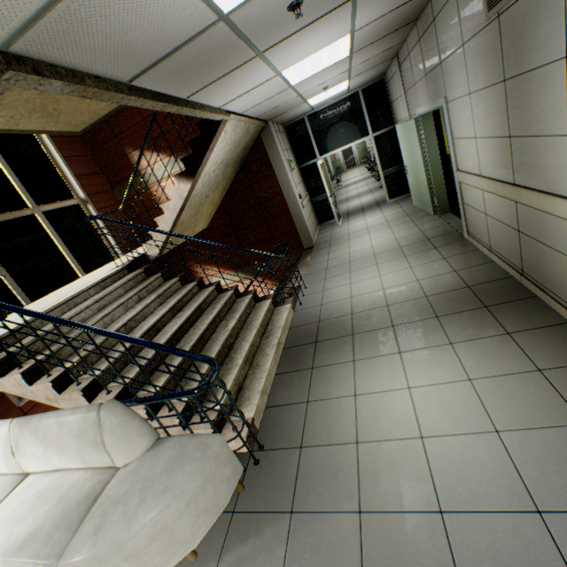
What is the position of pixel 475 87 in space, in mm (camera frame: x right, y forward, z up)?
(2087, 3084, 2135)

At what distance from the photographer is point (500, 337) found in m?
2.72

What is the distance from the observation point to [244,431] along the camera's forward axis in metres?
2.69

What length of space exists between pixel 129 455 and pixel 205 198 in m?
5.16

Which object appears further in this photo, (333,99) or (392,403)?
(333,99)

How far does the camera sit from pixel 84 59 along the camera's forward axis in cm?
188

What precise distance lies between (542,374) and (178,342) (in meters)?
3.79

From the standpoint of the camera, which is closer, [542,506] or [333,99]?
[542,506]

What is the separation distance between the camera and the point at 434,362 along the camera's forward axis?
2760 millimetres

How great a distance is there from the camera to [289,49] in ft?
10.3

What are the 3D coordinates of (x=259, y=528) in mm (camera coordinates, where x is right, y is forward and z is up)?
(-177, 2057, -1777)

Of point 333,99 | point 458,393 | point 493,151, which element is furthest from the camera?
point 333,99

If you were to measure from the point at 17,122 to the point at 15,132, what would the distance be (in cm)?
50

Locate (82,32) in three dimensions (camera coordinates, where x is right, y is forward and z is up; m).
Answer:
(-1.16, 1.64, 1.46)

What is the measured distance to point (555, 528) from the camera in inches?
59.1

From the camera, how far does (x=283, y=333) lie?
416cm

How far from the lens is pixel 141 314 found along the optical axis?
4070 mm

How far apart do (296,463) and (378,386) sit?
104cm

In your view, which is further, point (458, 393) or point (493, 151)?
point (493, 151)

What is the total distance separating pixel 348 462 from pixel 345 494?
0.23 meters

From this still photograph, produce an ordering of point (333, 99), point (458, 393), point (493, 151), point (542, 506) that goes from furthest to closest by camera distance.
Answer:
point (333, 99)
point (493, 151)
point (458, 393)
point (542, 506)

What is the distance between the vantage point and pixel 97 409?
89.3 inches

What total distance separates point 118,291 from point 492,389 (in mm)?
4900
